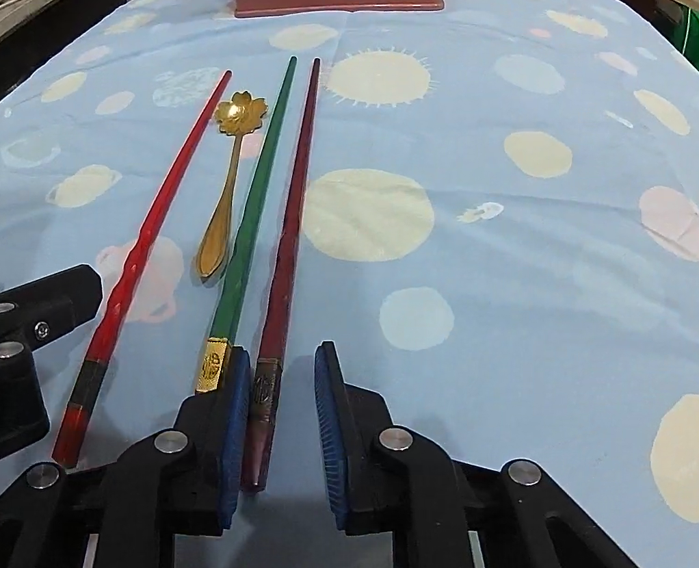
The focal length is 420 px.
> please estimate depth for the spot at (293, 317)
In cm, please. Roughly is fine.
That's 14 centimetres.
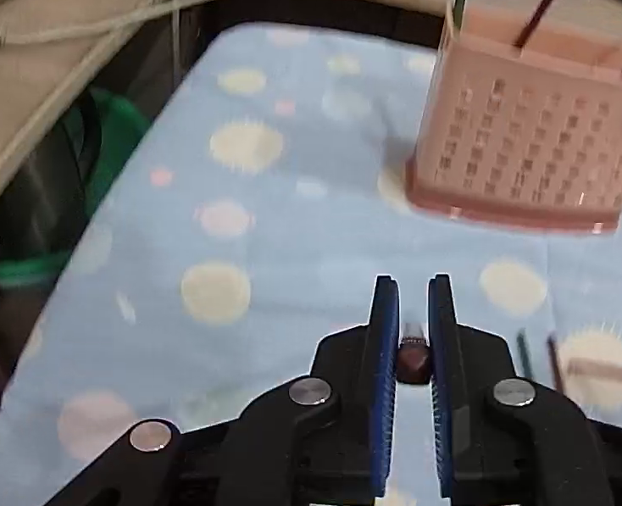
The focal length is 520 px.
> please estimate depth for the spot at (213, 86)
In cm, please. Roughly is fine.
That's 47 centimetres.
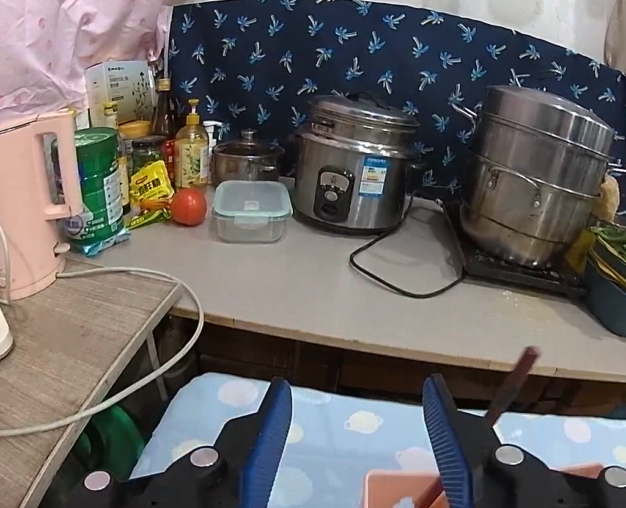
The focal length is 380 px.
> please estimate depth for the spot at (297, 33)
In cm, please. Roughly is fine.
That's 85 centimetres.
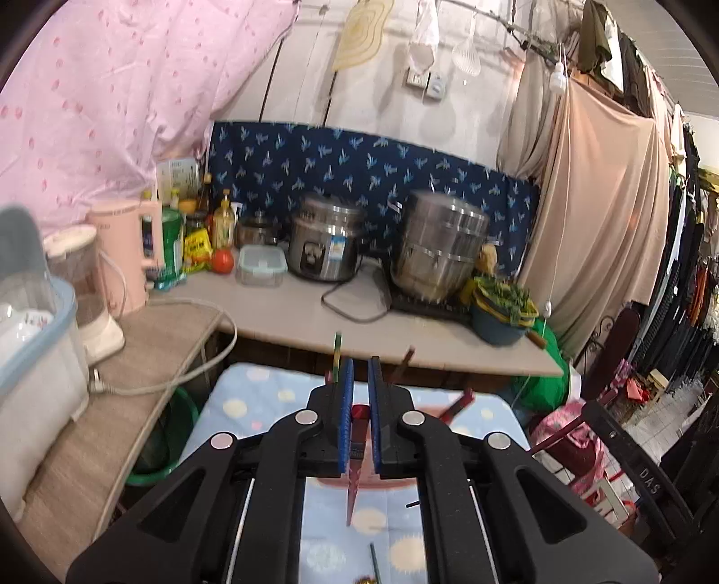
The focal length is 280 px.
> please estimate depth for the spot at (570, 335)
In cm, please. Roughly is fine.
That's 113 centimetres.
